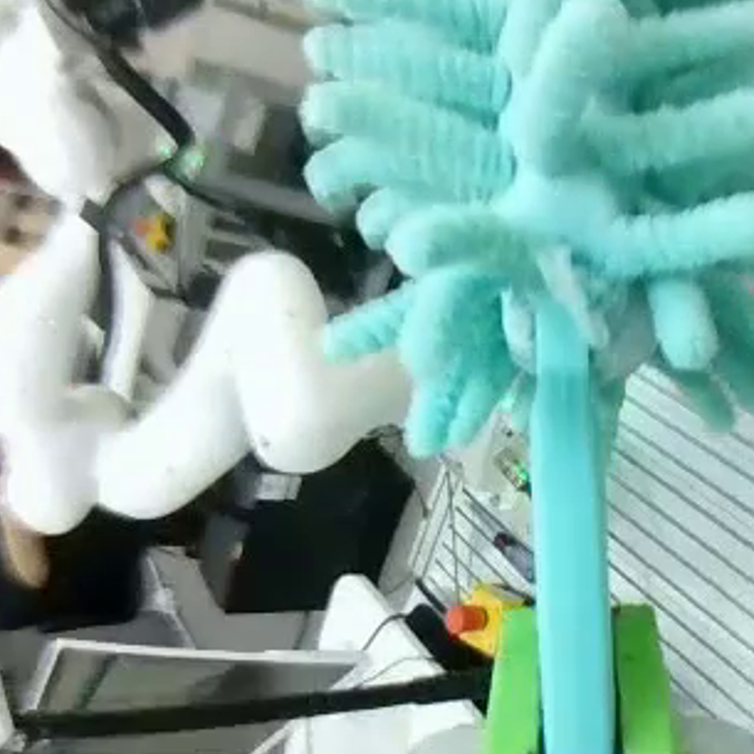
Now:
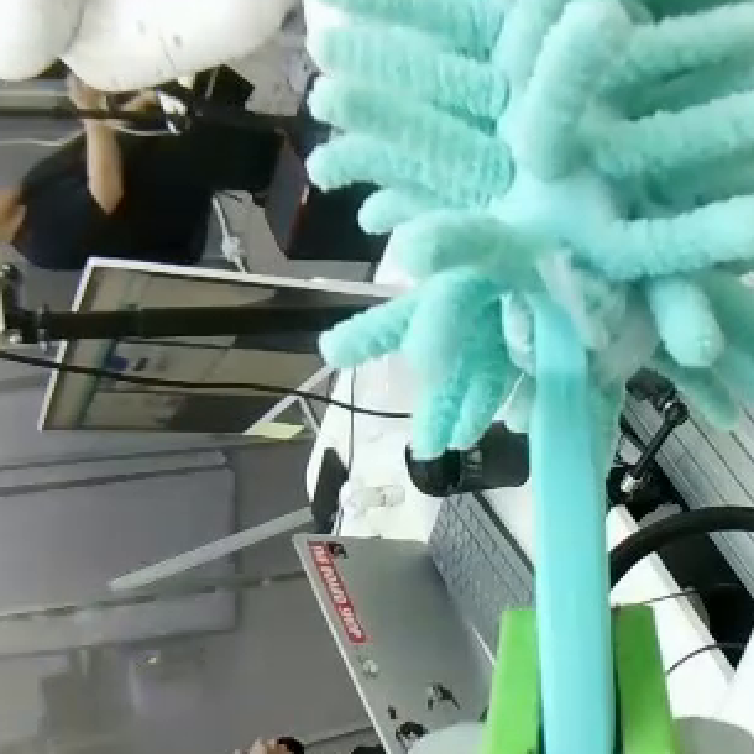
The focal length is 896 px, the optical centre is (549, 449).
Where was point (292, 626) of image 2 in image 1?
out of view
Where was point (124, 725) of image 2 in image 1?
out of view
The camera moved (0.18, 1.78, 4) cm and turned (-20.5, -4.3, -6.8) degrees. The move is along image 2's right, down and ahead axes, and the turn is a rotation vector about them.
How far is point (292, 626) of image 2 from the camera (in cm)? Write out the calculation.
Match in image 1: out of view, so can't triangulate
Estimated depth ≈ 335.4 cm
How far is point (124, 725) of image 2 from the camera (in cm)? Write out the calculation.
Match in image 1: out of view, so can't triangulate
Estimated depth ≈ 285.7 cm
